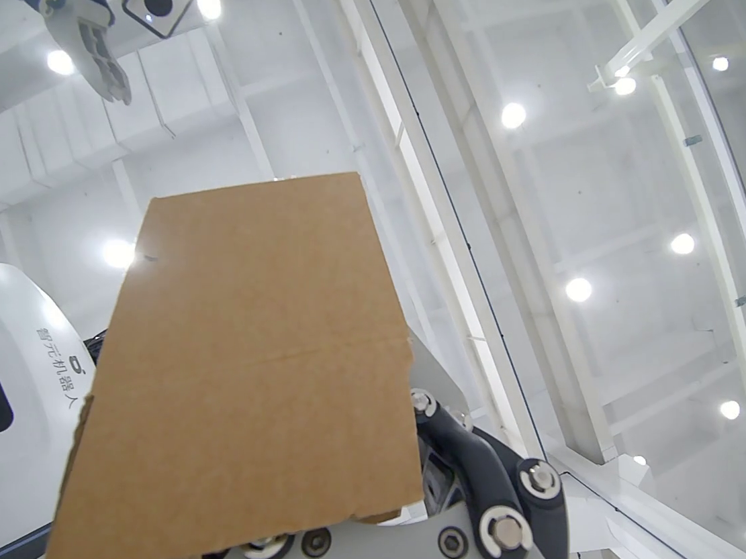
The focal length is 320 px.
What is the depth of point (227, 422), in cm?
6.6
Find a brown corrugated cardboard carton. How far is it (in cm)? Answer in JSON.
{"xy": [250, 407], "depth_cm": 6.8}
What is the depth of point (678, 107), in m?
3.816
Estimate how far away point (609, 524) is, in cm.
388.2
